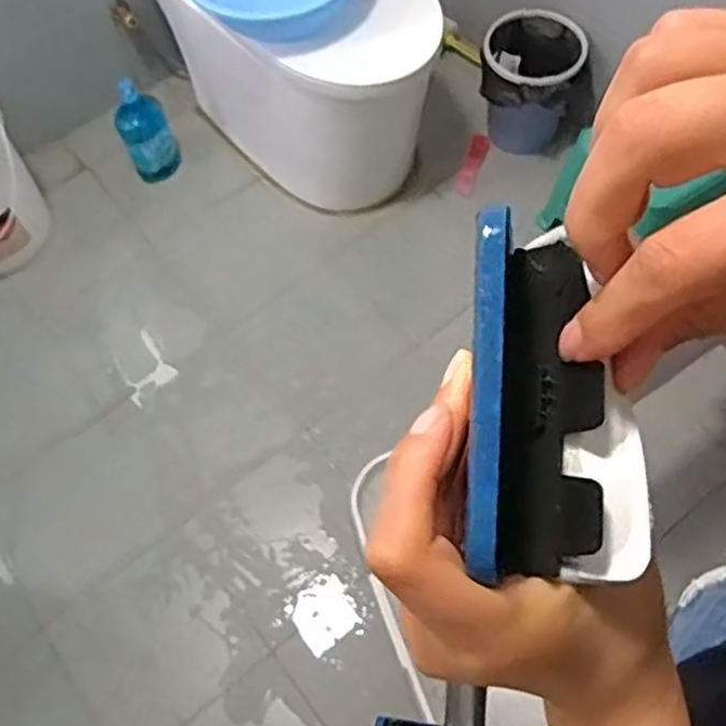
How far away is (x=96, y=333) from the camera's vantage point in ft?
4.888

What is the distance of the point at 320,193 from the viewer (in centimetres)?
158.3

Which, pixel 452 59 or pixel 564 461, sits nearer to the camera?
pixel 564 461

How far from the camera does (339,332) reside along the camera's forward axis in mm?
1477

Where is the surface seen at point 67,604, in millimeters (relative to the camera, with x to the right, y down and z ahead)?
(-489, 400, 1236)

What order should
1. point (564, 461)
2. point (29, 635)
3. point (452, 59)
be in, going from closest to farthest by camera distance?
point (564, 461) → point (29, 635) → point (452, 59)

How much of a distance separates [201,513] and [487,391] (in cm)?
118.1

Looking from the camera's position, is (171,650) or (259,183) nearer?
(171,650)

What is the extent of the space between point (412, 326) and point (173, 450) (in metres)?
0.520

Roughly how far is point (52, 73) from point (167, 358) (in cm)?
64.6

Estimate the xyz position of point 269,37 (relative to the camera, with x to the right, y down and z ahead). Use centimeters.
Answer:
(-15.9, -55.1, 127.5)

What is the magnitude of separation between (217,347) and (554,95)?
32.68 inches

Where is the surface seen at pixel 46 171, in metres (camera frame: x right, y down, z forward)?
(-0.660, -0.398, 1.571)

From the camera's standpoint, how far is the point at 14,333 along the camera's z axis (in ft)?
4.789

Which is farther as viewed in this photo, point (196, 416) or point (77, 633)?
point (196, 416)

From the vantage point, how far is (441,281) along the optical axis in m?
1.536

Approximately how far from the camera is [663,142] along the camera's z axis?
0.569 feet

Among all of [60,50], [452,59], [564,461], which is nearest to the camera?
[564,461]

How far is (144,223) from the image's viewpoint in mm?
1583

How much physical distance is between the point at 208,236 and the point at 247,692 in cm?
90.8

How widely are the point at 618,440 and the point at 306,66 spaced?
46.97 inches

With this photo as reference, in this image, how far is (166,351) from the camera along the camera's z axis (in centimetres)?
149.2

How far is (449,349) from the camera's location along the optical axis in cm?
128.1
